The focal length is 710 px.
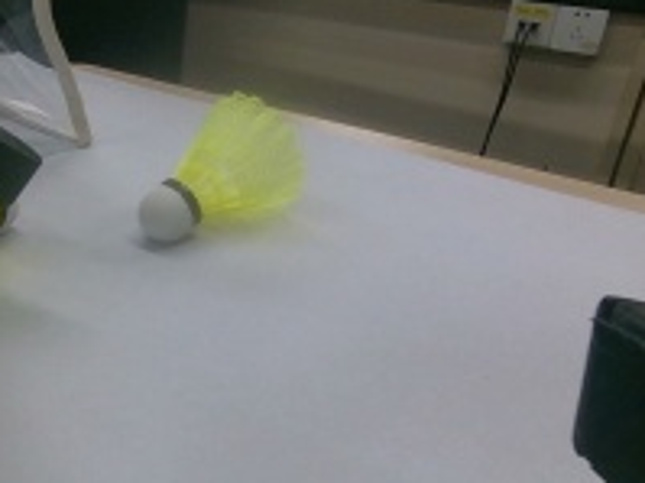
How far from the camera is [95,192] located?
0.367 metres

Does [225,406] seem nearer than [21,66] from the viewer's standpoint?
Yes

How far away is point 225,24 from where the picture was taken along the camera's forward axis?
1.804 meters

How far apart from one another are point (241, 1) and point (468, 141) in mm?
653

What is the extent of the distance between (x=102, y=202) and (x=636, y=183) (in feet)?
4.365

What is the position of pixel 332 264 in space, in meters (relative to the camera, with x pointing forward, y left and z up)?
(0.321, -0.003, -0.010)

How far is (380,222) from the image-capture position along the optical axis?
14.62 inches

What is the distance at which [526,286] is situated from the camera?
32.3cm

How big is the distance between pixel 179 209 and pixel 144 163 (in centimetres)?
11.3

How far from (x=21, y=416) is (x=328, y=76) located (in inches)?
61.94

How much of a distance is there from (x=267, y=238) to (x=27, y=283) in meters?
0.116

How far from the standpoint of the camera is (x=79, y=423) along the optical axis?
203 millimetres

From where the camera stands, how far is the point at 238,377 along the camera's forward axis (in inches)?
9.27

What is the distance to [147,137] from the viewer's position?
456 millimetres

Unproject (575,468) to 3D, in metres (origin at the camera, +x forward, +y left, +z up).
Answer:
(0.219, -0.072, -0.067)

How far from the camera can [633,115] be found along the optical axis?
145.0cm

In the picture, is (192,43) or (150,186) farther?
(192,43)

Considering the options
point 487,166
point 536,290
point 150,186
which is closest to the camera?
point 536,290

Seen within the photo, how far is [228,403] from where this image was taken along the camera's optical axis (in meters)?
0.223

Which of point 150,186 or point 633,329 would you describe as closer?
point 633,329

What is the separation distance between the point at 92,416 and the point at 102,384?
0.058 feet

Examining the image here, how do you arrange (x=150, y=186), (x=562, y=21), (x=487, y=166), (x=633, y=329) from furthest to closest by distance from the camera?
(x=562, y=21)
(x=487, y=166)
(x=150, y=186)
(x=633, y=329)

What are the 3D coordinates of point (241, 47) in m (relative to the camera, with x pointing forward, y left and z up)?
(1.806, 0.210, 0.493)
